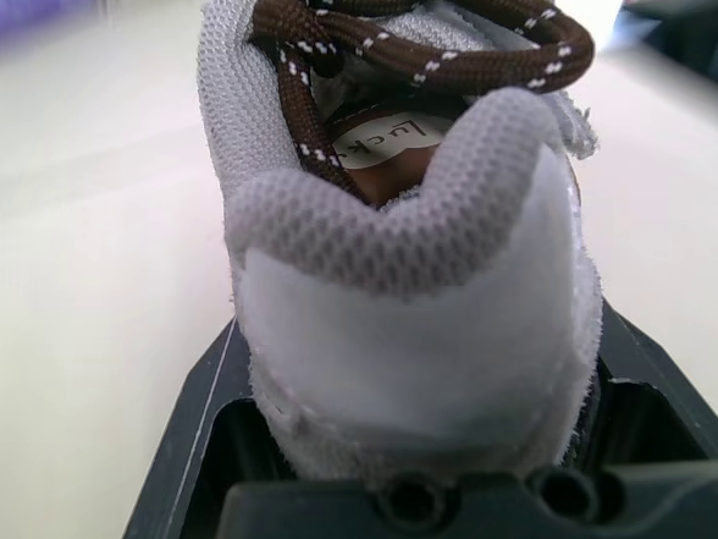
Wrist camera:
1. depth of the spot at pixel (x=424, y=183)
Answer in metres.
around 0.060 metres
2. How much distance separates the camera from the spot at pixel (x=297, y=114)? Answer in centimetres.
around 6.9 centimetres
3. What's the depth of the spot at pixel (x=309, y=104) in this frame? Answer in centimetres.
around 7.0 centimetres
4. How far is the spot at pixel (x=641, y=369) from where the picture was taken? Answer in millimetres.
around 66 millimetres
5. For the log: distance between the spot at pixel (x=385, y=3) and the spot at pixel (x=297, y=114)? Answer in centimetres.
around 2.4 centimetres
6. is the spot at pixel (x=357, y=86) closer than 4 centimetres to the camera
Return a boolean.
false
